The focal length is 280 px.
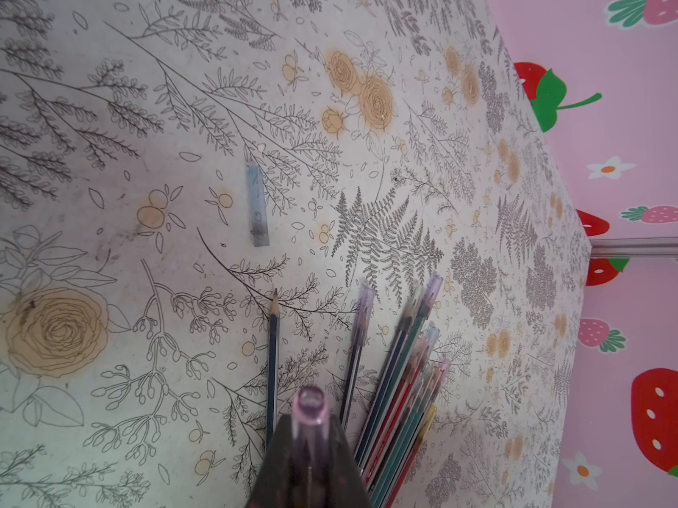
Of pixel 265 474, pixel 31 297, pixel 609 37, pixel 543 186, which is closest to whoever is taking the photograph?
pixel 265 474

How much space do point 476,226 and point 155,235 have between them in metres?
0.342

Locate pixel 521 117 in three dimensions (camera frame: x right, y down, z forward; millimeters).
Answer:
(257, -182, 442)

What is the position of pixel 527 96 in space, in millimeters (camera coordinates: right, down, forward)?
(272, -215, 455)

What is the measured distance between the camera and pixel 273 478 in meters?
0.061

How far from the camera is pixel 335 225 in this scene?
0.723 feet

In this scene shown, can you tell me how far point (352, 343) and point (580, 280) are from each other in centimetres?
65.4

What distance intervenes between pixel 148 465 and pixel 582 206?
2.694 ft

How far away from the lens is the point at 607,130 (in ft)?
1.642

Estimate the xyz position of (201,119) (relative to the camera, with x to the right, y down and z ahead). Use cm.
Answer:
(-7.8, -7.1, 15.6)

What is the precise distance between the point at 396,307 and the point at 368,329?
0.039 meters

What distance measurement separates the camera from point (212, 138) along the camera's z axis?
16.0 cm

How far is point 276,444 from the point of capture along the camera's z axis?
2.76 inches

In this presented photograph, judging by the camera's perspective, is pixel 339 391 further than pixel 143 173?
Yes

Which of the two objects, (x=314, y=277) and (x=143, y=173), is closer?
(x=143, y=173)

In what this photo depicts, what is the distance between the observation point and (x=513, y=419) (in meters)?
0.445

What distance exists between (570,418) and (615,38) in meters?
0.645

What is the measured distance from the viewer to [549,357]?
1.773ft

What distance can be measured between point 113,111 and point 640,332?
0.911 m

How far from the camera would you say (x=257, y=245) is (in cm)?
17.5

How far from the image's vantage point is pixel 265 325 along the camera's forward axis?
0.596 feet

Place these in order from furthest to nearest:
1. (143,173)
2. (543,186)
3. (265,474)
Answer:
1. (543,186)
2. (143,173)
3. (265,474)

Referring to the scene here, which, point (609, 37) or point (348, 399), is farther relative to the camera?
point (609, 37)
